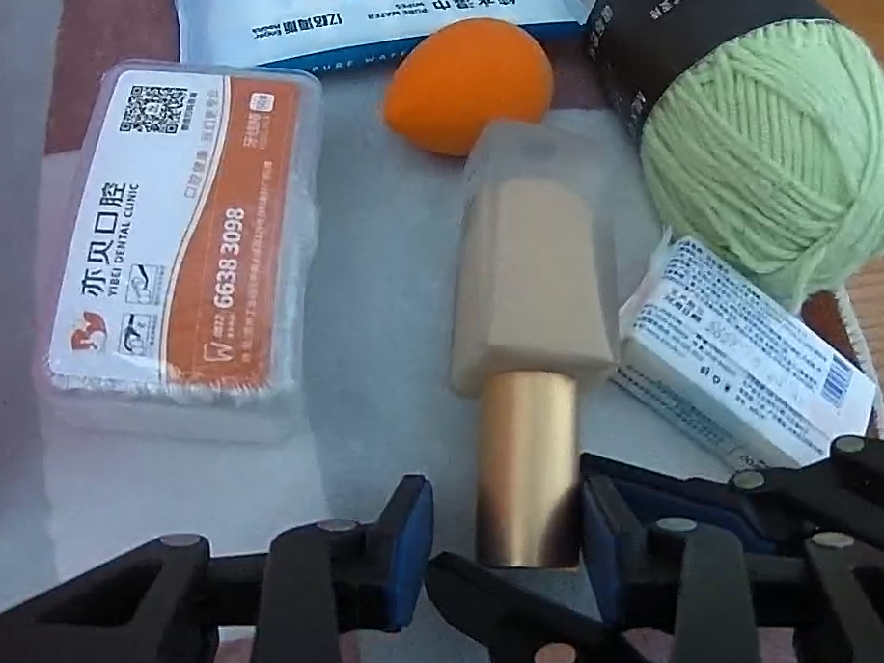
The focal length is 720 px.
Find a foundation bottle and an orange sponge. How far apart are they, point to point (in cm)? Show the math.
Foundation bottle: at (537, 272), depth ~ 16.9 cm
Orange sponge: at (464, 89), depth ~ 18.1 cm
Gap across the image ~ 5.2 cm
Depth gap = 18.1 - 16.9 = 1.2 cm
Straight-line distance = sqrt(gap across the image**2 + depth gap**2) = sqrt(5.2**2 + 1.2**2) = 5.3 cm
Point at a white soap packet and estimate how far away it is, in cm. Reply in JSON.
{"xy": [744, 349], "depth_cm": 18.7}
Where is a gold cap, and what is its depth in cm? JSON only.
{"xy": [527, 475], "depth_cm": 15.0}
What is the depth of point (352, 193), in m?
0.196
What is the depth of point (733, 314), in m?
0.191
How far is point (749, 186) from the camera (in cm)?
17.6
